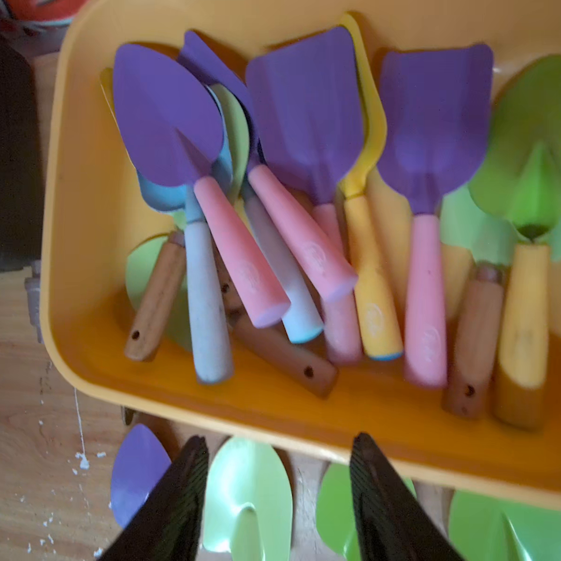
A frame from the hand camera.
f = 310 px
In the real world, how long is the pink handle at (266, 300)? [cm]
10.3 cm
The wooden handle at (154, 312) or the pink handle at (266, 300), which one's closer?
the pink handle
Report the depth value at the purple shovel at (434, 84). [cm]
19.5 cm
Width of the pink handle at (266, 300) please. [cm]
2.3 cm
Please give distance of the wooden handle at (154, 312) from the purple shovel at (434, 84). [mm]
230 mm
